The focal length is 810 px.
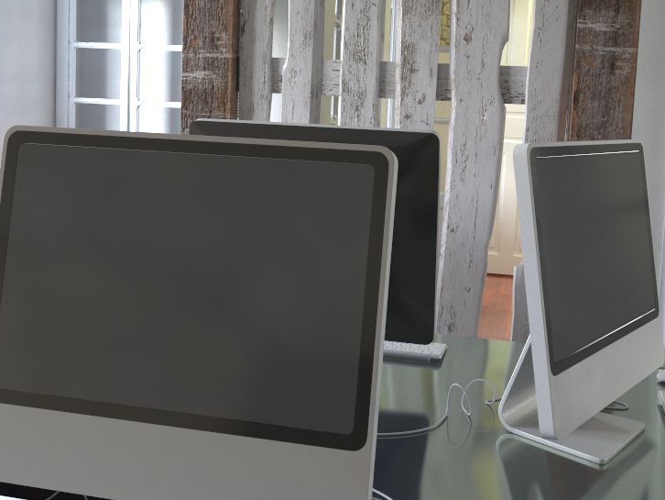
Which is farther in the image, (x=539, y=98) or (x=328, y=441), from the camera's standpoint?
(x=539, y=98)

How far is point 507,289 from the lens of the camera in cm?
565

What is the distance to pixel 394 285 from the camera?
1538 millimetres

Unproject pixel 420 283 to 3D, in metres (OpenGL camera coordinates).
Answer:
(0.17, -0.06, -1.53)

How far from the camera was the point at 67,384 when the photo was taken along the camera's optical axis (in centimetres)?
97

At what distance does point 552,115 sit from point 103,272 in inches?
72.3

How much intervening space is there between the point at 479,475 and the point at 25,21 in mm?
5762

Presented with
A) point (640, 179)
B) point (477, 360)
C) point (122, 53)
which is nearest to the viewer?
point (640, 179)

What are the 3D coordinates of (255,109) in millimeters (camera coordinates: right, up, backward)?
(-260, 471, -2713)

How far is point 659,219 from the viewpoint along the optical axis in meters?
2.40

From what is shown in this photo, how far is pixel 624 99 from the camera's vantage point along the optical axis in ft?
7.77

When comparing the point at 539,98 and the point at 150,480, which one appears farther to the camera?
the point at 539,98

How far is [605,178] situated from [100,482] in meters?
0.88

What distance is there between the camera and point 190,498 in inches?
36.7

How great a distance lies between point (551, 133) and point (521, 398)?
1286mm

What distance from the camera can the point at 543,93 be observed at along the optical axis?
2466mm

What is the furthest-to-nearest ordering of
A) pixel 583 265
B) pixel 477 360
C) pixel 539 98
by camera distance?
pixel 539 98, pixel 477 360, pixel 583 265

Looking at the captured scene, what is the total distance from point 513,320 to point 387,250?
5.99ft

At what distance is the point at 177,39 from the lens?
21.3 ft

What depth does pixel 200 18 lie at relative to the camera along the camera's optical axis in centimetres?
267

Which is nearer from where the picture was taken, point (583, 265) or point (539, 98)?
point (583, 265)

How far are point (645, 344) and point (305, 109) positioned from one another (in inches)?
60.5

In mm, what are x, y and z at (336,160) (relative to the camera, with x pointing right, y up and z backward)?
(5, 99, -893)
